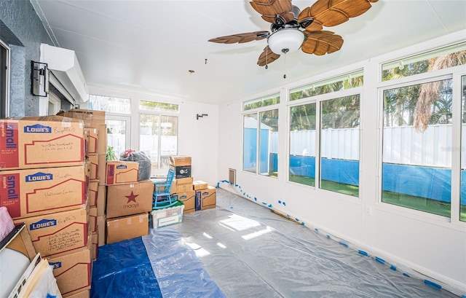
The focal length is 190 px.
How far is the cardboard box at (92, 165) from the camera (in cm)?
228.3
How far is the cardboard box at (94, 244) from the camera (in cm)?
219.3
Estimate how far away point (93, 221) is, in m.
2.227
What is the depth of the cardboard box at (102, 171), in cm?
239.8
